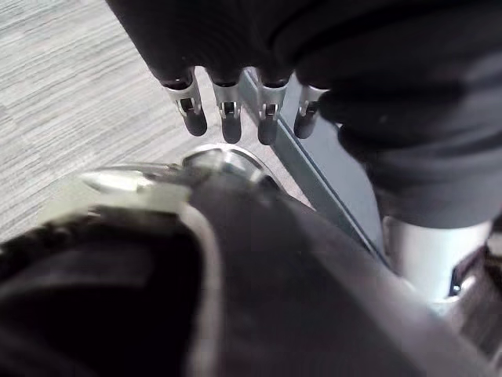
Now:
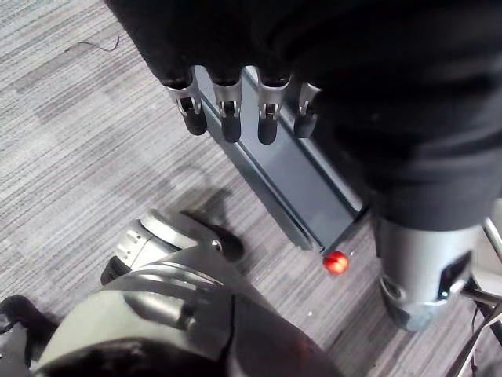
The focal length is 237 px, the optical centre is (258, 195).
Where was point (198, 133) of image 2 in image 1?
on the gripper
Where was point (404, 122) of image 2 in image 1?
on the gripper
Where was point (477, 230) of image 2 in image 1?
on the gripper
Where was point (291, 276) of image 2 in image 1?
hidden
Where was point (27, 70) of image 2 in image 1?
[165, 149]
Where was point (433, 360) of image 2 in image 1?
out of view
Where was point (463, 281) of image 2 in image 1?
on the gripper
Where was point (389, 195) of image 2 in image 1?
on the gripper
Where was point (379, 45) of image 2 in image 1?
on the gripper
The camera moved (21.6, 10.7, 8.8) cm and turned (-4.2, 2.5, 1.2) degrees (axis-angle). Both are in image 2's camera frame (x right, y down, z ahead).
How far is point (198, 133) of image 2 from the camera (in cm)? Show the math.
Match in image 1: it moves with the camera, so can't triangulate
Depth by eye ≈ 17.0 cm
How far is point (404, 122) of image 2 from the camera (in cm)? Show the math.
Match in image 1: it moves with the camera, so can't triangulate
Depth by eye ≈ 5.6 cm
